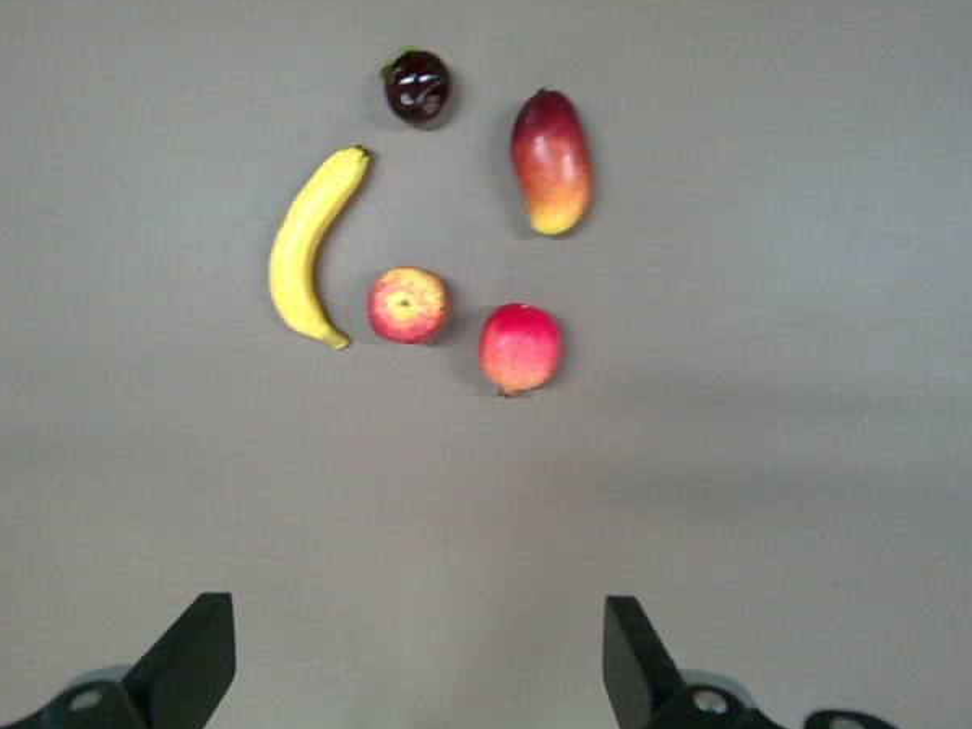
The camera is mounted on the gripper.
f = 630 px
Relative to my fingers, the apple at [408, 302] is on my left.
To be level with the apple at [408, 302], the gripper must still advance 0.407 m.
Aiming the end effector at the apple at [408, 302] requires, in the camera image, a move up.
